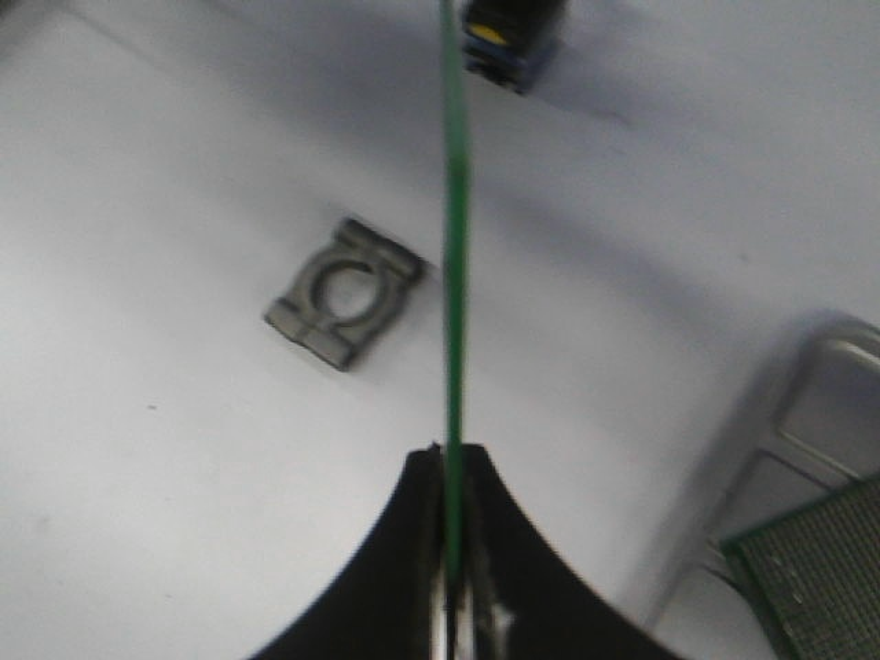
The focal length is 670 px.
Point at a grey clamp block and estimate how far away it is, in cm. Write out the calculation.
Location: (300, 315)
Edges: (304, 346), (391, 241)
Span in the image = √((391 - 304)² + (346 - 241)²) = 136 px
Actual span ≈ 5.1 cm
Depth = focal length · actual span / span in the image = 670 · 5.1 / 136 = 25.1 cm
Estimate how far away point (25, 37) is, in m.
0.317
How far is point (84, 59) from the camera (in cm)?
31.0
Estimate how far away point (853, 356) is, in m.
0.233
